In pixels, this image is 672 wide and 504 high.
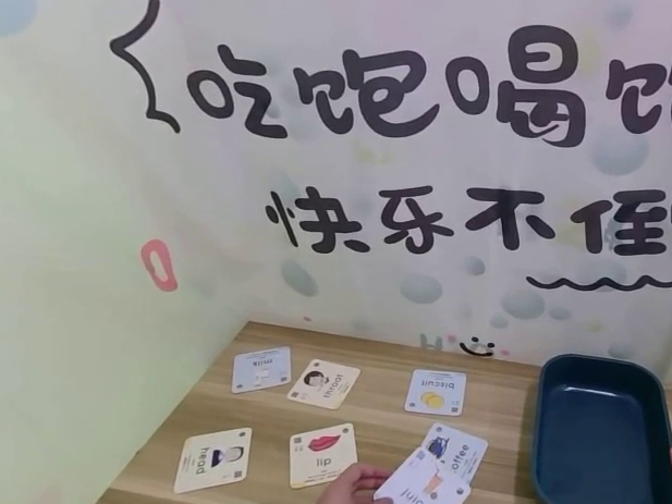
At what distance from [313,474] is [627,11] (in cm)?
66.5

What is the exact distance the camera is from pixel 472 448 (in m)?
0.67

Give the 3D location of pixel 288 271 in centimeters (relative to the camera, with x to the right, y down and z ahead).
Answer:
(-6.5, 3.0, 81.3)

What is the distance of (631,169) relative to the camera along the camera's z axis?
48.9 cm

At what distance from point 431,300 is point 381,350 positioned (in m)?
0.15

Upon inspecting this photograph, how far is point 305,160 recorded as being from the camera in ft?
2.09

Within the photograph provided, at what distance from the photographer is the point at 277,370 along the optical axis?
0.83 m

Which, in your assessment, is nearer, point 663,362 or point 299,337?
point 663,362

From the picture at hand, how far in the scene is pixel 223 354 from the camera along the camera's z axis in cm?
89.0

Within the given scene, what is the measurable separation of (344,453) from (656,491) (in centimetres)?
38.7

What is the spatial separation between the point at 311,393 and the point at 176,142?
414 mm

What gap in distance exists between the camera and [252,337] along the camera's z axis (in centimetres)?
91.6

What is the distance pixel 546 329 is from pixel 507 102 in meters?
0.38

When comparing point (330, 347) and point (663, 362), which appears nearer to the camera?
point (663, 362)

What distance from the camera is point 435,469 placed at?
1.987 ft

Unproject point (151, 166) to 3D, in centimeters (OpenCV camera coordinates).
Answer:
(-19.2, -10.3, 63.7)

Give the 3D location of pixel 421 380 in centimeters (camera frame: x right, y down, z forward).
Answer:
(12.6, 21.1, 77.6)

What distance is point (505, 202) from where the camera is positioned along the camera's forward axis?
59.2 centimetres

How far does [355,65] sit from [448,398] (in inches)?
19.98

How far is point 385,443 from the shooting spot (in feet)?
2.30
